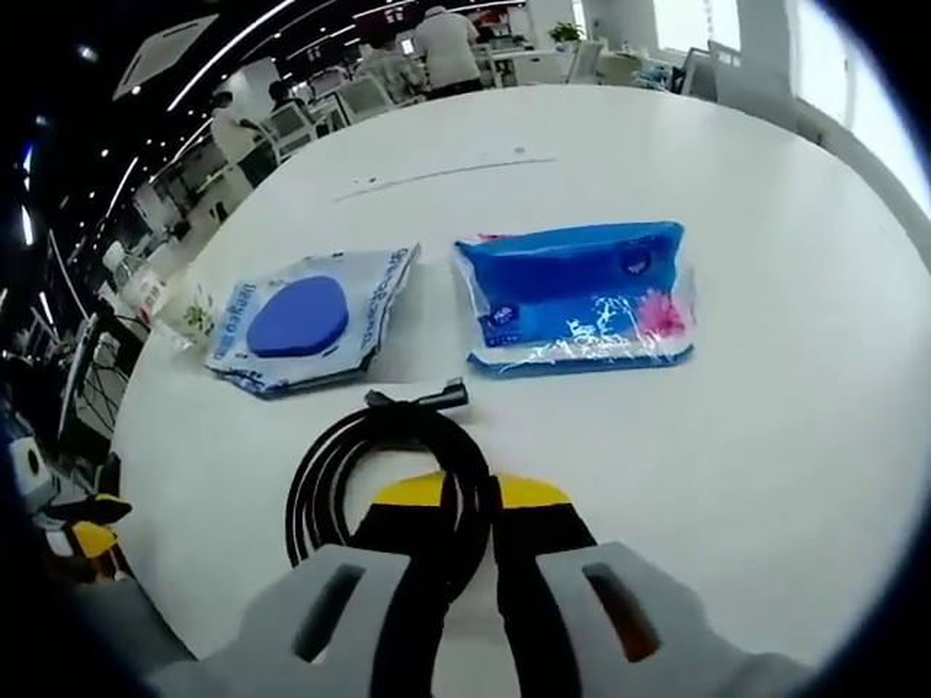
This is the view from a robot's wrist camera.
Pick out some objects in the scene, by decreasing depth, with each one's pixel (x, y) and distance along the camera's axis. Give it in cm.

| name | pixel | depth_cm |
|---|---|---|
| white office chair | [288, 128] | 182.3 |
| white office chair | [364, 98] | 158.4 |
| wet wipes pack | [316, 320] | 20.3 |
| blue tissue pack | [602, 295] | 16.1 |

